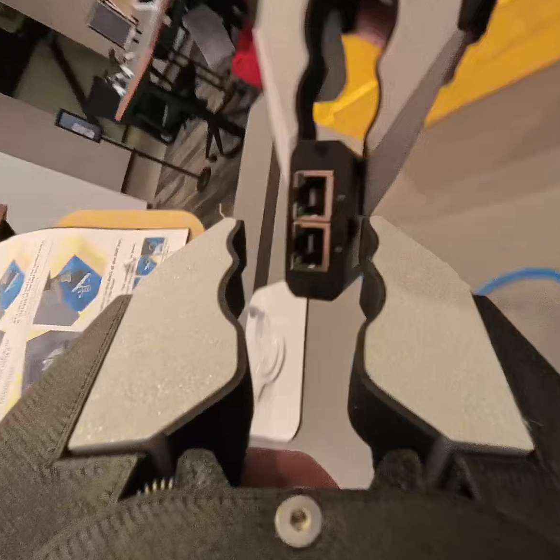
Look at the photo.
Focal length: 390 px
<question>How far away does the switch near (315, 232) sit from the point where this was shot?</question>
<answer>The depth of the switch near (315, 232) is 12.8cm.</answer>
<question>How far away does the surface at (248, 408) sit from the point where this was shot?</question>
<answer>The depth of the surface at (248, 408) is 7.9cm.</answer>
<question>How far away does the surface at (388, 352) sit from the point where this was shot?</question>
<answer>The depth of the surface at (388, 352) is 7.7cm.</answer>
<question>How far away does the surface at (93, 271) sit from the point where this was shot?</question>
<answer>The depth of the surface at (93, 271) is 53.5cm.</answer>
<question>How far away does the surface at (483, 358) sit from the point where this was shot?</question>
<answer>The depth of the surface at (483, 358) is 7.4cm.</answer>
